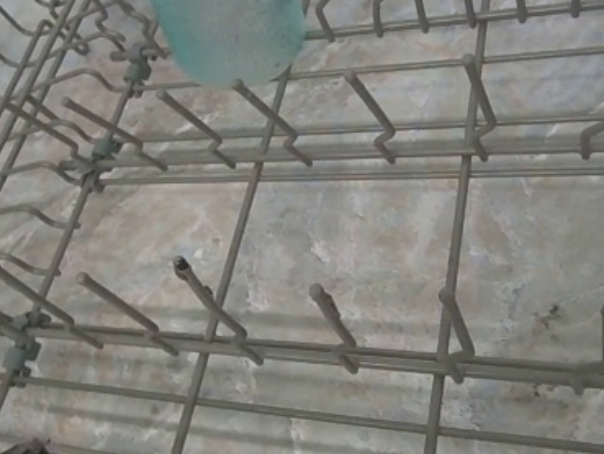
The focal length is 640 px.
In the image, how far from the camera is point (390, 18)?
40.9 centimetres

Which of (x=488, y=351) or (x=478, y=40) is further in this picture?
(x=478, y=40)

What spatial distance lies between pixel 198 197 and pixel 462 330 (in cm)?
18.2

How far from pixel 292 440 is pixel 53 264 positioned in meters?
0.20

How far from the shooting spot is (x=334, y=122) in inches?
15.01

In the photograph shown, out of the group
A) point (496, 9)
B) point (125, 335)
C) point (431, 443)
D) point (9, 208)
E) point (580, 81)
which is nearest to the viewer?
point (431, 443)

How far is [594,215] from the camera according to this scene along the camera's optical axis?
0.955 feet

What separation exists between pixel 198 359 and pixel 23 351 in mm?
125

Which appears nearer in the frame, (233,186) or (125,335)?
(125,335)

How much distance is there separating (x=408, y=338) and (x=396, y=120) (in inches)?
5.21

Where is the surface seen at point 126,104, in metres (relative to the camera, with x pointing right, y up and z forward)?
(-0.123, 0.086, 0.463)

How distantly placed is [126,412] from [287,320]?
9.5cm

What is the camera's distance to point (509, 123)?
0.33 meters

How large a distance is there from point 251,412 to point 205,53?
176mm

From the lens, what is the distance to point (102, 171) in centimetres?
41.3

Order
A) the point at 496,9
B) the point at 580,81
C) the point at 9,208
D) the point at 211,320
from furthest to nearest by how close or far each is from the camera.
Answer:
the point at 9,208, the point at 496,9, the point at 580,81, the point at 211,320

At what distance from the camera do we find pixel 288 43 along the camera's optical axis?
34.1 centimetres

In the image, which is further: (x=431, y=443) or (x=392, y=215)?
(x=392, y=215)

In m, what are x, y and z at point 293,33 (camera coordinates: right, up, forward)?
(-0.004, 0.102, 0.341)

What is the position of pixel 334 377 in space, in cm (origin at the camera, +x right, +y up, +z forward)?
(1.6, -7.1, 30.1)

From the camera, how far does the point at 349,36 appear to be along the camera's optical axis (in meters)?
0.41

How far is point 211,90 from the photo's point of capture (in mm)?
435

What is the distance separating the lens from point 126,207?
1.346 feet
